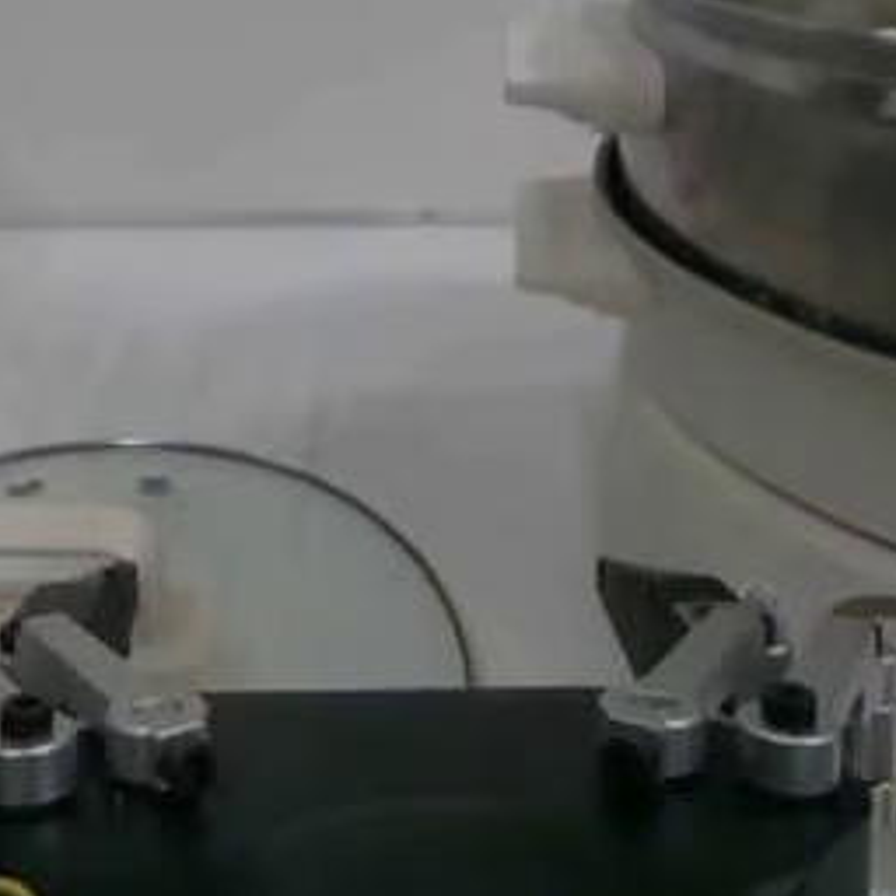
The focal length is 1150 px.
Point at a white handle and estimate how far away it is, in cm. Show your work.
Position in the image: (586, 75)
Edge pixels: (505, 66), (659, 66)
Size in the image = 659 − 505 = 154 px
Physical size ≈ 4.5 cm
Depth = focal length × physical size ÷ size in the image = 1150 × 4.5 ÷ 154 = 33.6 cm
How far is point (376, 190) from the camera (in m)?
0.732
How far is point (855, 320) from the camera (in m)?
0.274
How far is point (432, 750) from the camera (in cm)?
15.8
